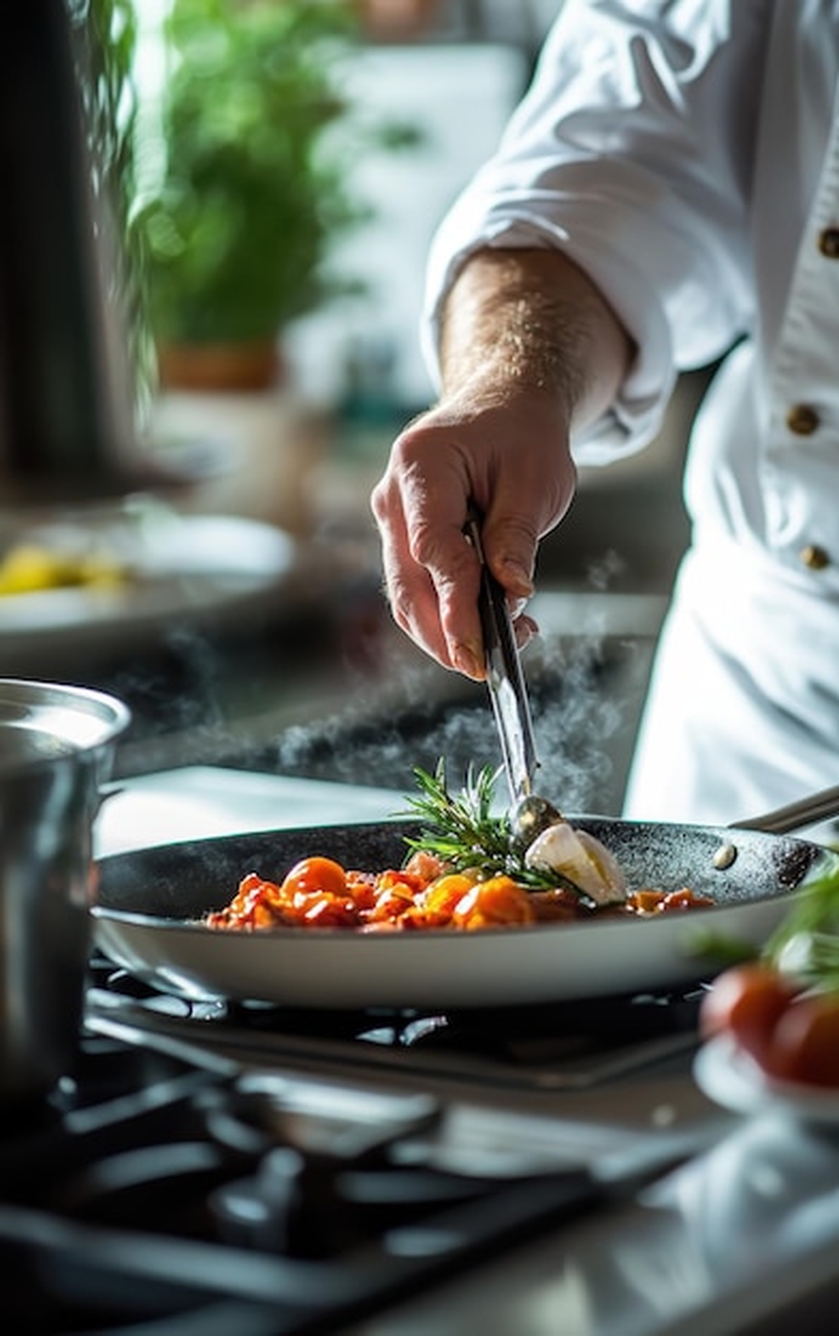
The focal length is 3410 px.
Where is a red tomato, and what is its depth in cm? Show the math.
Location: (748, 1006)
Edge pixels: (703, 1036), (786, 978)
Span in pixels = √((786 - 703)² + (1036 - 978)²) = 101 px
Physical span ≈ 3.4 cm
Distance from the camera = focal length × physical span / span in pixels = 3410 × 3.4 / 101 = 114.8 cm
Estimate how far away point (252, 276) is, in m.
4.273
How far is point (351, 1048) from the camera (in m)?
1.253
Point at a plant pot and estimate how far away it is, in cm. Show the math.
Location: (220, 366)
Edge pixels: (159, 368), (280, 366)
Span in pixels = √((280 - 159)² + (368 - 366)²) = 121 px
Physical span ≈ 15.5 cm
Distance from the camera = focal length × physical span / span in pixels = 3410 × 15.5 / 121 = 436.8 cm
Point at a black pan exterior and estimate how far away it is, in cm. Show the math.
Location: (381, 848)
Edge pixels: (99, 867), (822, 854)
Span in pixels = √((822 - 99)² + (867 - 854)²) = 723 px
Physical span ≈ 30.9 cm
Distance from the camera = focal length × physical span / span in pixels = 3410 × 30.9 / 723 = 145.7 cm
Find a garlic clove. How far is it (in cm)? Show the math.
Location: (579, 863)
Edge pixels: (536, 837), (626, 893)
Span in pixels = √((626 - 536)² + (893 - 837)²) = 106 px
Physical span ≈ 4.2 cm
Distance from the camera = focal length × physical span / span in pixels = 3410 × 4.2 / 106 = 135.1 cm
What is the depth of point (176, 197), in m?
4.305
